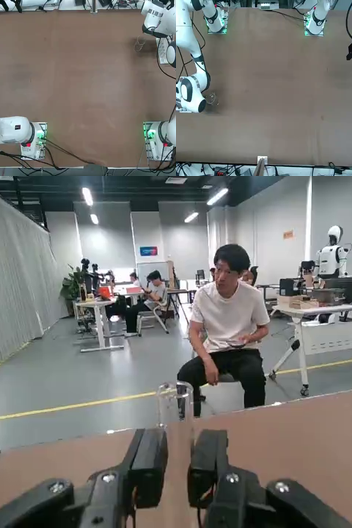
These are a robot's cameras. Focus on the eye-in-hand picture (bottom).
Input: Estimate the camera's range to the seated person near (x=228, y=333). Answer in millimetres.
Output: 1670 mm
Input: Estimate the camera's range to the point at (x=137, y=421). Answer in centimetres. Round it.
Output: 228 cm
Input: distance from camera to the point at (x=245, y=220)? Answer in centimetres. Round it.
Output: 661 cm
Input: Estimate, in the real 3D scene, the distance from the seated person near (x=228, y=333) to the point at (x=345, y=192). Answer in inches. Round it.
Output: 166 in
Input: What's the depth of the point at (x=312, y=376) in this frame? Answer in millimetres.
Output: 2747 mm
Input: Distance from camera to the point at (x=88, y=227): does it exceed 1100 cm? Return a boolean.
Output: False
